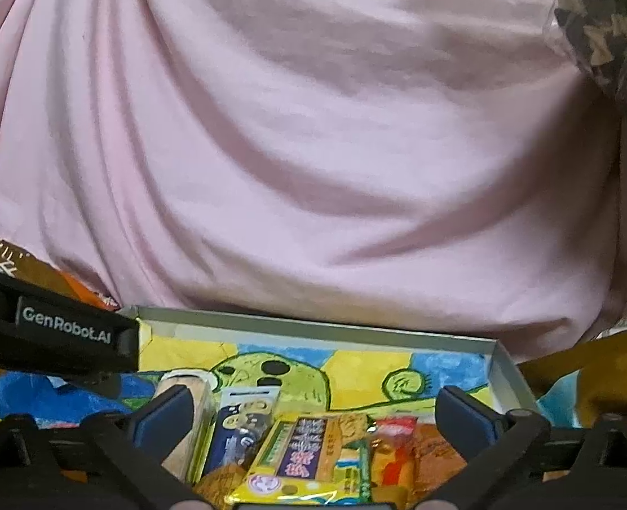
**Question:** hey which is further back, point (559, 133) or point (266, 398)
**Answer:** point (559, 133)

**Question:** Quick one: depth of point (589, 392)? Measure in cm.
**Answer:** 20.1 cm

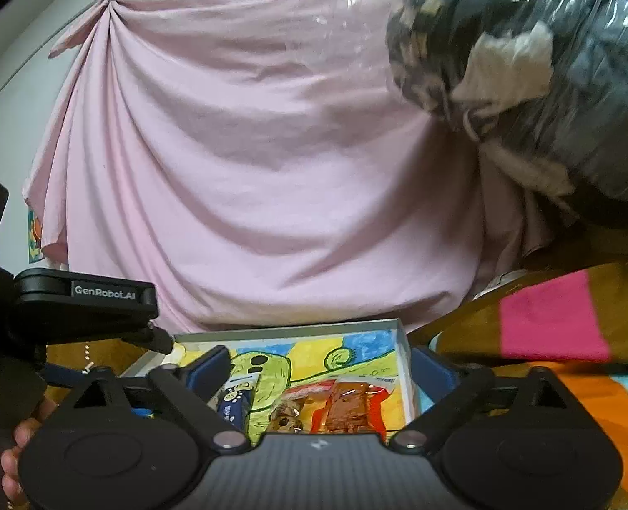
**Question:** hey which is further back, point (129, 60) or point (364, 423)
**Answer:** point (129, 60)

**Question:** Quick one: depth of point (194, 140)? Measure in cm.
**Answer:** 48.3 cm

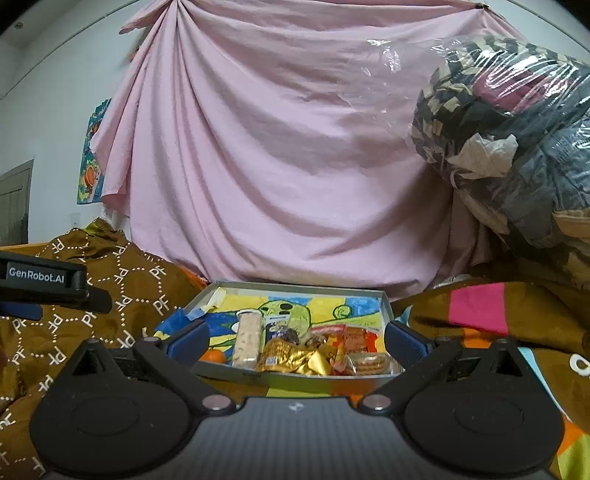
**Question:** hey which is further back, point (93, 228) or point (122, 64)
**Answer:** point (122, 64)

**Question:** Quick one: depth of point (430, 129)? Measure in cm.
**Answer:** 34.7 cm

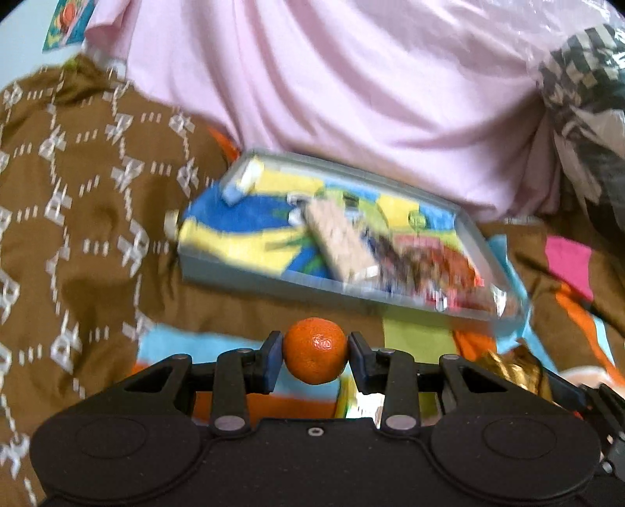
**Question:** hey which is further back, point (188, 232) or point (336, 60)
**Answer:** point (336, 60)

**Question:** Quick one: depth of point (338, 131)? Measure in cm.
**Answer:** 38.3 cm

